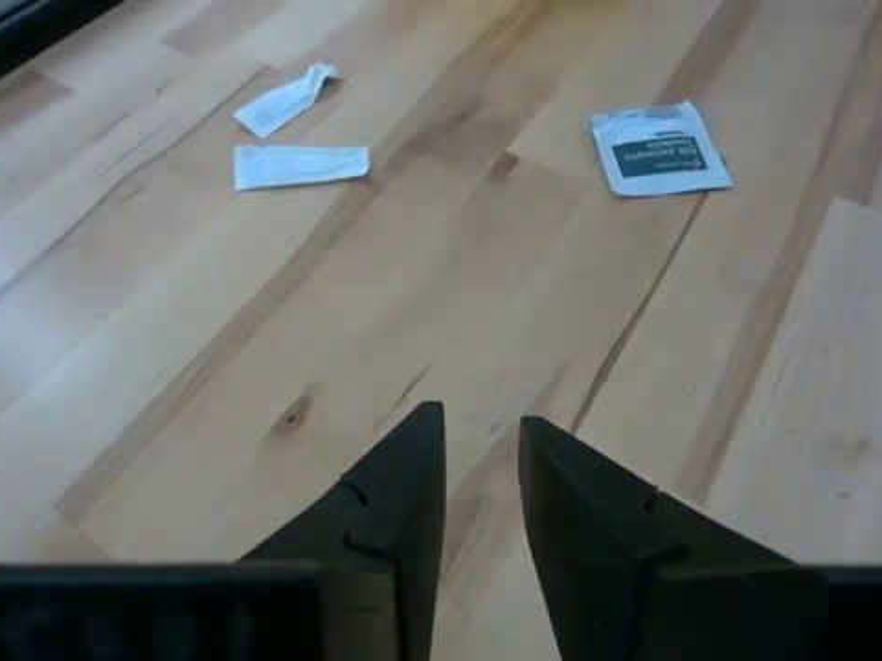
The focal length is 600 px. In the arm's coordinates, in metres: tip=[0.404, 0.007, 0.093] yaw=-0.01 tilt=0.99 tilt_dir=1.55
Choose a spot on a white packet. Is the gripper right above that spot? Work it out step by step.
White packet: at (656, 147)
Spot straight below the gripper: (455, 563)
Gap right in the picture: about 0.094 m
Gap up in the picture: about 0.173 m
Picture right, in the arm's axes = (cos(yaw), sin(yaw)) = (cos(-0.01), sin(-0.01)) = (1.000, -0.010)
Picture up, in the arm's axes = (-sin(yaw), cos(yaw)) = (0.010, 1.000)
Move = gap right * picture right + gap up * picture up = 0.094 * (1.000, -0.010) + 0.173 * (0.010, 1.000) = (0.096, 0.172) m
Goal = tip + move = (0.404, 0.007) + (0.096, 0.172) = (0.500, 0.179) m
Distance to move = sqrt(0.096^2 + 0.172^2) = 0.197 m
Lined up (within 0.02 m)? 0.197 >= 0.02, so no
